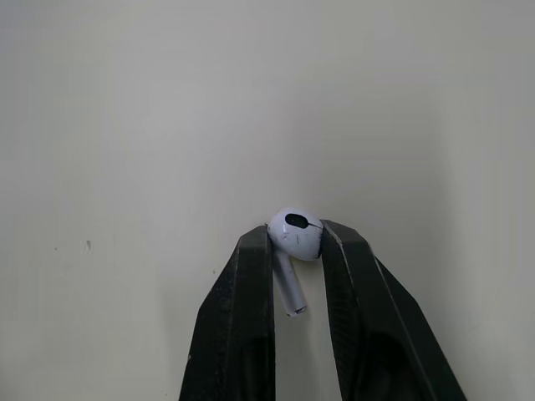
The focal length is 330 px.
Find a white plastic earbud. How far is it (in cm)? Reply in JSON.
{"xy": [294, 230], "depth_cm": 9.1}
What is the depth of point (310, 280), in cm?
10.0
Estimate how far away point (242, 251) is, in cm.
7.8
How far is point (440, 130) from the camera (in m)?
0.110
